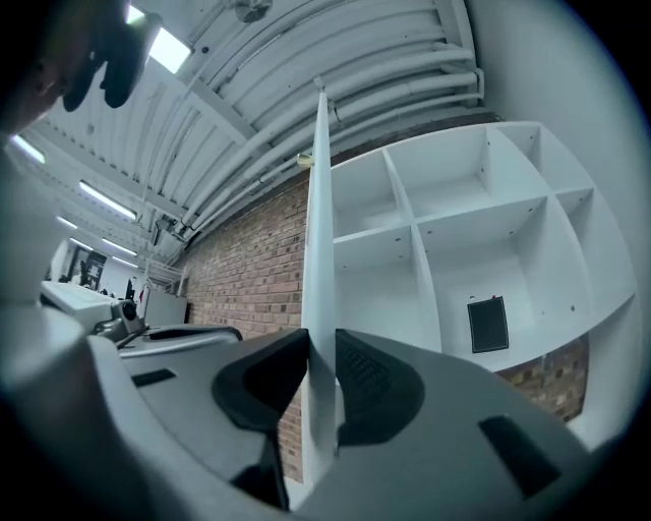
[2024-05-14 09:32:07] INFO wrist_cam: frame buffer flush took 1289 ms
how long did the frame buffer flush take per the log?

The flush took 1289 ms.

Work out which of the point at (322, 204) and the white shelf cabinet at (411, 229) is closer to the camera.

The closer one is the point at (322, 204).

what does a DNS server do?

It translates domain names into IP addresses so computers can find each other on a network.

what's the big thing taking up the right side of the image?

It's a white shelf unit with open compartments.

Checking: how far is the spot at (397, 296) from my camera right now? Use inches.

Looks like 18.7 in.

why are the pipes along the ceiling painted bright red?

They aren't red, the ceiling pipes are white.

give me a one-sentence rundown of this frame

A fisheye wrist view shows a grey gripper with black fingertips near a white cubby shelf, with a brick wall and a white ceiling with pipes and strip lights behind.

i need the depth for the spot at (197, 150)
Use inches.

Maybe 45.4 in.

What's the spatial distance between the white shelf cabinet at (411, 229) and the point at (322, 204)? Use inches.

About 10.5 in apart.

